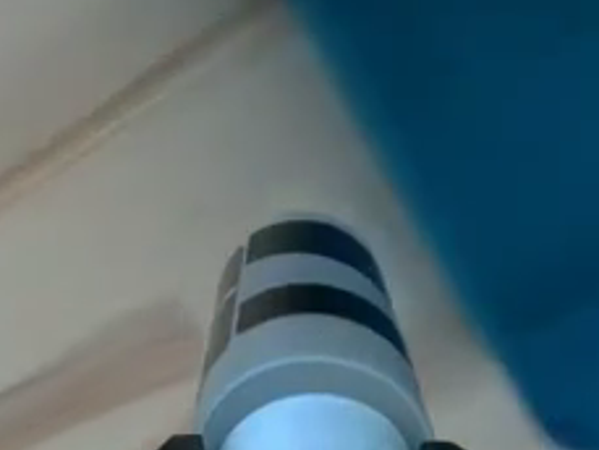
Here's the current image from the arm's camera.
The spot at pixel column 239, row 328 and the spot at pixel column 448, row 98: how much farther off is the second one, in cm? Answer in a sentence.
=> Taking the spot at pixel column 239, row 328 as the reference, the spot at pixel column 448, row 98 is farther away by 15.3 cm.
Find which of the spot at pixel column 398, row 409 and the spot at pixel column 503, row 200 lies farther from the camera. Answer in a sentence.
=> In terms of distance to the camera, between the spot at pixel column 398, row 409 and the spot at pixel column 503, row 200 the larger belongs to the spot at pixel column 503, row 200.
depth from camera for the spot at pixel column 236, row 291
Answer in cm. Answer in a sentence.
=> From the viewpoint of this photo, the spot at pixel column 236, row 291 is 14.1 cm away.
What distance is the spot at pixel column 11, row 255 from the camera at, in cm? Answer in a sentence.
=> The range from the camera to the spot at pixel column 11, row 255 is 26.2 cm.
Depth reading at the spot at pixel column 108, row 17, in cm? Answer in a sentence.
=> The camera's distance to the spot at pixel column 108, row 17 comes out to 25.5 cm.
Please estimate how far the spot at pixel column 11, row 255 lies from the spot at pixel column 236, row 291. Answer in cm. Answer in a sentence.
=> The Euclidean distance from the spot at pixel column 11, row 255 to the spot at pixel column 236, row 291 measures 14.5 cm.
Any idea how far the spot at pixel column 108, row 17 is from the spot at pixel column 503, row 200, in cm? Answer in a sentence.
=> The vector from the spot at pixel column 108, row 17 to the spot at pixel column 503, row 200 has a length of 13.6 cm.
